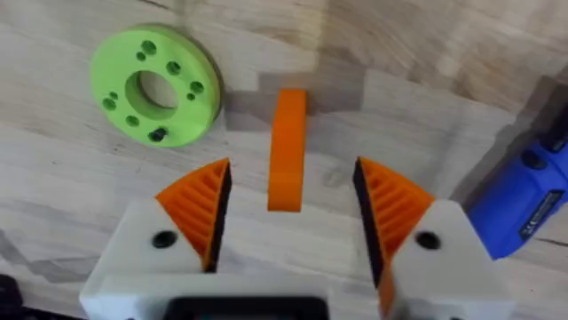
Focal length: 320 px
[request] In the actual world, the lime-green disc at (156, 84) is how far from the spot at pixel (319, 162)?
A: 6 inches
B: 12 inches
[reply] A
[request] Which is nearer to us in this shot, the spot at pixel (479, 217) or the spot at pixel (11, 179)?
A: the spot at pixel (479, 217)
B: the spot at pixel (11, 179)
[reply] A
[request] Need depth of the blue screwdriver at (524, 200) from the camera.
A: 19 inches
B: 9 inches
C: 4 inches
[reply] B
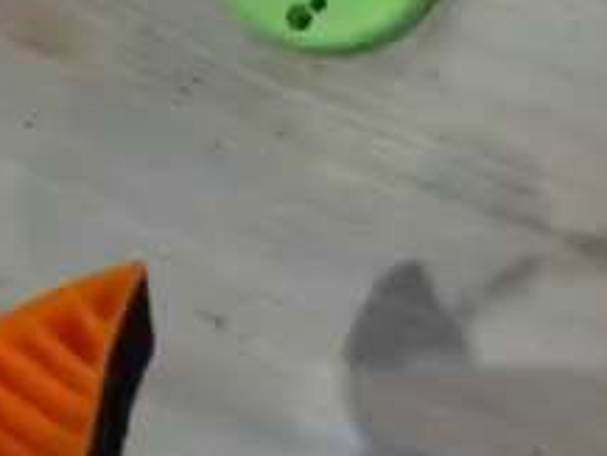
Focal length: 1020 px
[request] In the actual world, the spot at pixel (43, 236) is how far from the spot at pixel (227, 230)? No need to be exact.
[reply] 3 inches
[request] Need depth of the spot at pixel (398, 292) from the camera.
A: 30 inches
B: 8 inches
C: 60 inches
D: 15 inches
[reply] D
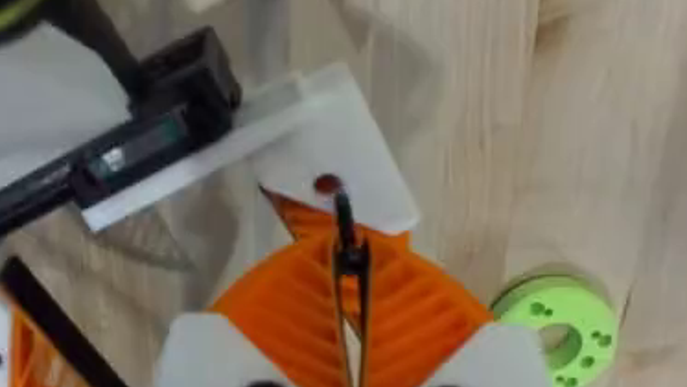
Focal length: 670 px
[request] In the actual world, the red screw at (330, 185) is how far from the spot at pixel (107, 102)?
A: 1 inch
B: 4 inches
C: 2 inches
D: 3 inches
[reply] D
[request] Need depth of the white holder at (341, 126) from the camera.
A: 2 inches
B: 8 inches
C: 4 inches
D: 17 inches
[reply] B
